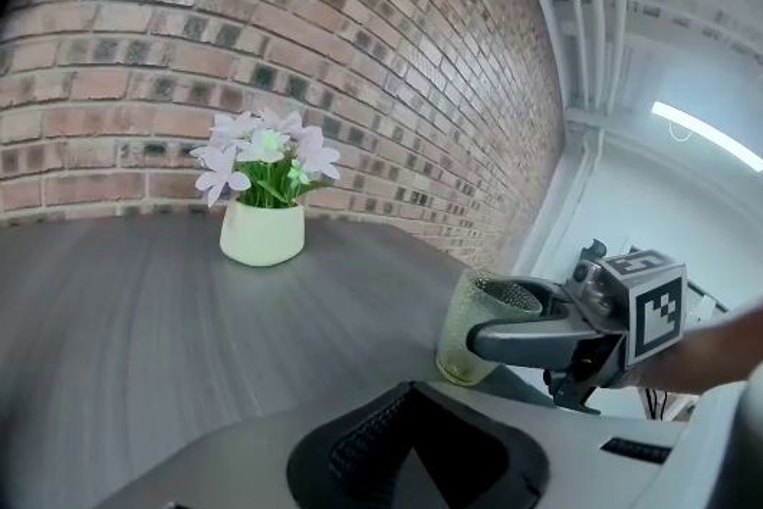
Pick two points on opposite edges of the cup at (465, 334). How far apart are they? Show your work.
Real size ≈ 11.0 cm
Endpoints: (438, 367), (510, 282)
Apparent size = √((510 - 438)² + (367 - 282)²) = 111 px
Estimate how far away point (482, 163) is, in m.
1.07
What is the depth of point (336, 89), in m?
0.41
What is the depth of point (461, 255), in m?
1.42
